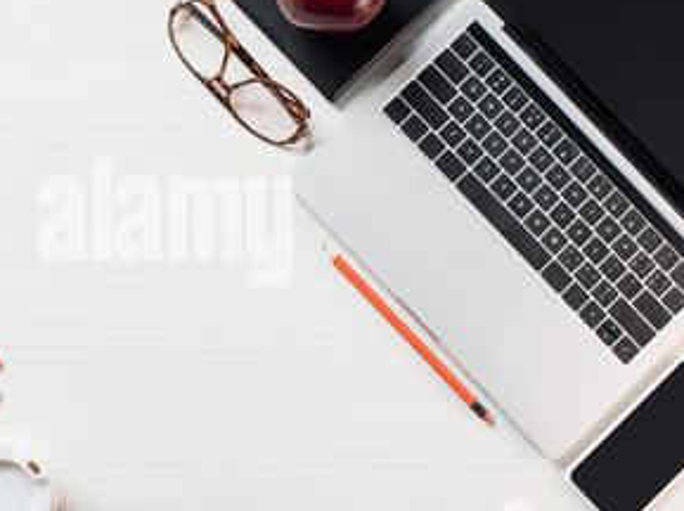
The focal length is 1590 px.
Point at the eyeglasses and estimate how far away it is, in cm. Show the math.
Pixel: (247, 93)
Endpoints: (173, 8), (297, 140)
Span in pixels = √((297 - 173)² + (140 - 8)²) = 181 px
Real span ≈ 14.2 cm
Distance = focal length × real span / span in pixels = 1590 × 14.2 / 181 = 124.7 cm
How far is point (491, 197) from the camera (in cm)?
120.9
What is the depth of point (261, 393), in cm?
124.1
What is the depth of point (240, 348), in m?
1.24
